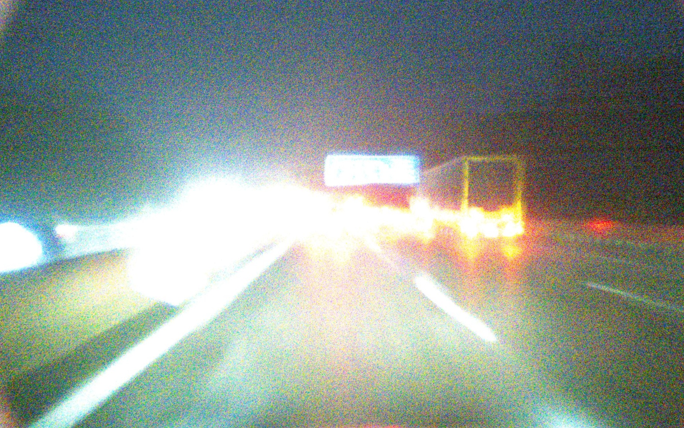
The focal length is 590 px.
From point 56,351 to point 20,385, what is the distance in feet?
2.84

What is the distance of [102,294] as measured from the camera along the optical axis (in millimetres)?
7683

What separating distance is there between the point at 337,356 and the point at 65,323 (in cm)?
301

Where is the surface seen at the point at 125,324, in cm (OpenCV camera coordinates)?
(-291, 141, 800)

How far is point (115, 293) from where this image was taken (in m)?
8.18

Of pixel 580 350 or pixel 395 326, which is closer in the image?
pixel 580 350

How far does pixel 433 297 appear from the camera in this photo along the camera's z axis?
1071cm

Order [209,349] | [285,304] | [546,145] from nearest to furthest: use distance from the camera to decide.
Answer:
1. [209,349]
2. [285,304]
3. [546,145]

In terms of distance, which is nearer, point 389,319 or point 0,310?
point 0,310

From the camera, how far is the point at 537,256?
2574cm

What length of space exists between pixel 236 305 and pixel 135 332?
2.06m

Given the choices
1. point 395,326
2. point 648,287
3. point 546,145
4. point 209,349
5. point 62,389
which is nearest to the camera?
point 62,389

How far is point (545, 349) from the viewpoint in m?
6.59

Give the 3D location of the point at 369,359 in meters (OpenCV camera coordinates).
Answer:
(0.29, 1.44, 6.20)

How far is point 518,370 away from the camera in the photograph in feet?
19.1

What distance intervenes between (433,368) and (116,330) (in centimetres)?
416

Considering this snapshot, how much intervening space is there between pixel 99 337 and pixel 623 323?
6.92m

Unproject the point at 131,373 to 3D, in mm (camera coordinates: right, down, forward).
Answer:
(-1969, 1422, 5590)

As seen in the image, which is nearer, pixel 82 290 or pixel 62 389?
pixel 62 389

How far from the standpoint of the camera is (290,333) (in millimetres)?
7343

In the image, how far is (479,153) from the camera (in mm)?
25922

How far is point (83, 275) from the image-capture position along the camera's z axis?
724cm

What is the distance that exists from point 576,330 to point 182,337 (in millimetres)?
4936
